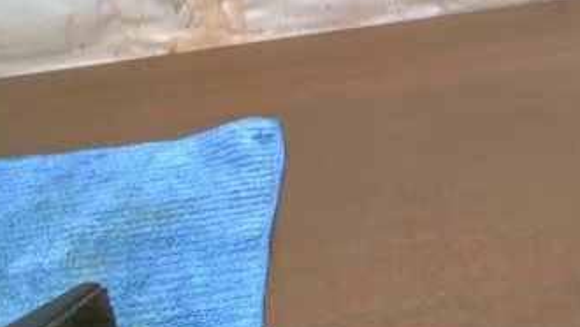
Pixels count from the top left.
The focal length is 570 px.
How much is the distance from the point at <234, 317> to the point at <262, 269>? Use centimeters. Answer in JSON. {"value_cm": 3.4}
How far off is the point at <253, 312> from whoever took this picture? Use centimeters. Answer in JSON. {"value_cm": 32.2}
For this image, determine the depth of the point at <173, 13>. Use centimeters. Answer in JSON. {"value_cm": 60.9}
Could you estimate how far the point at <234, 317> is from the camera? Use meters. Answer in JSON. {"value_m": 0.322}
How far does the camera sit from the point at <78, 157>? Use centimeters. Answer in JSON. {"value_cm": 48.6}
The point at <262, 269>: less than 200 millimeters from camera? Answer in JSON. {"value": false}
